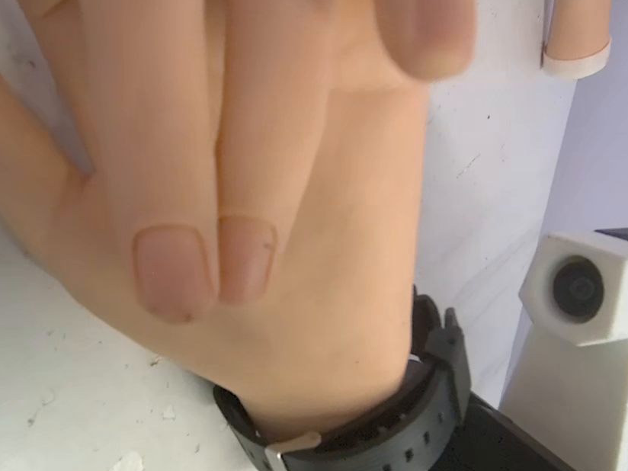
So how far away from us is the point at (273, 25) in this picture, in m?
approx. 0.085 meters
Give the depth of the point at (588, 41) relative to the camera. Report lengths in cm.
approx. 50.9 centimeters
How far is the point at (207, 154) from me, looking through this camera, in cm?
approx. 8.2 centimeters
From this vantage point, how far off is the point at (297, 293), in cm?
approx. 12.5 centimeters
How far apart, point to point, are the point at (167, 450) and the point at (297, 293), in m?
approx. 0.076 meters
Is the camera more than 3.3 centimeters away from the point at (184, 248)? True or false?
true
